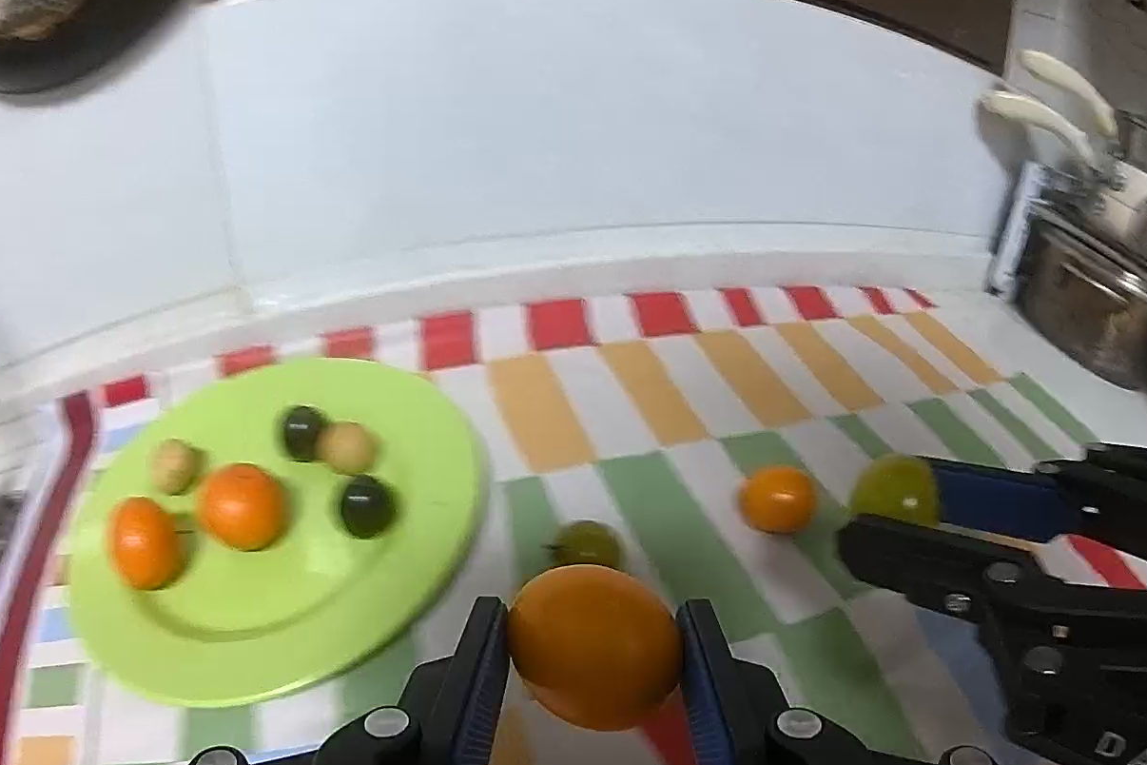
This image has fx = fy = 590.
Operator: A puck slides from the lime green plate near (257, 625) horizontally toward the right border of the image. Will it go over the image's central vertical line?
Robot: yes
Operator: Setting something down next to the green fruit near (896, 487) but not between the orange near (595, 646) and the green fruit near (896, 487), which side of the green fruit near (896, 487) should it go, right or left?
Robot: right
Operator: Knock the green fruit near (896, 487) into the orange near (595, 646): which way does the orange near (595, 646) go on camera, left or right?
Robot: left
